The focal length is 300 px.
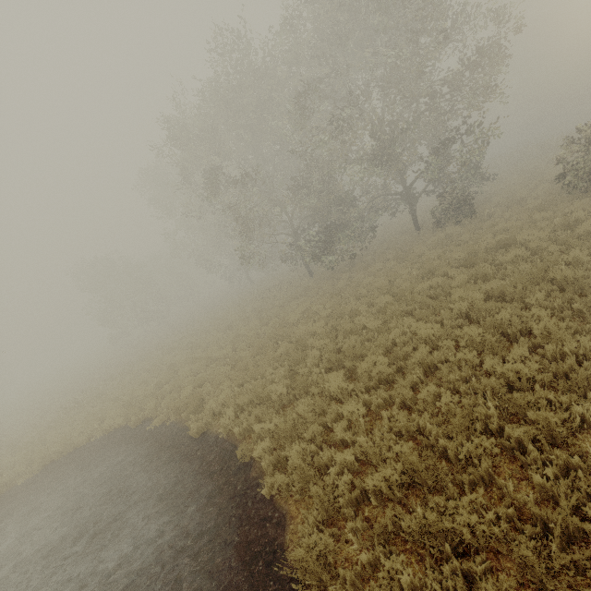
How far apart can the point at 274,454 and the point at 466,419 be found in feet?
12.6

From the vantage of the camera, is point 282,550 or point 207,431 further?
point 207,431

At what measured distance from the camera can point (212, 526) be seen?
5.77 meters

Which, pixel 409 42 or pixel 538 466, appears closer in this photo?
pixel 538 466

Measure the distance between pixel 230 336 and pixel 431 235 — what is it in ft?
46.2

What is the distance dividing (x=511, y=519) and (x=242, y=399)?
674 centimetres

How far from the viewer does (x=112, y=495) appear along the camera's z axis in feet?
27.7

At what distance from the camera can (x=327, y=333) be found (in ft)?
35.1

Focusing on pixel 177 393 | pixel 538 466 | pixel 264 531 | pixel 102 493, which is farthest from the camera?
pixel 177 393

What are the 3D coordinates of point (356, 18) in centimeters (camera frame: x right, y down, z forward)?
(308, -1389, 1484)

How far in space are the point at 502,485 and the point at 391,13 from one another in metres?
19.1

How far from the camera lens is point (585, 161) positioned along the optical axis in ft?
42.6

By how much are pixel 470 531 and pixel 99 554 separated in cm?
766

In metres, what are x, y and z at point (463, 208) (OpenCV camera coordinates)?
(10.40, -5.42, 18.34)

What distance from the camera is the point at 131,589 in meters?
5.33

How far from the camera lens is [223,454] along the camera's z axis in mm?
7770

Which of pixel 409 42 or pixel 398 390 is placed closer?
pixel 398 390

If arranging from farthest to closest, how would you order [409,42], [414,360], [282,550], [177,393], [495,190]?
[495,190] > [409,42] > [177,393] > [414,360] > [282,550]

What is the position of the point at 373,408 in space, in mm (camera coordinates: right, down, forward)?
(1725, 2500, 6531)

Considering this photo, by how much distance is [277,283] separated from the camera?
1158 inches

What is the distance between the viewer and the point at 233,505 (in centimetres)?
602

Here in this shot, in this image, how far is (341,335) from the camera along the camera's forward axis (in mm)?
10797

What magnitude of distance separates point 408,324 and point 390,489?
5.37 m
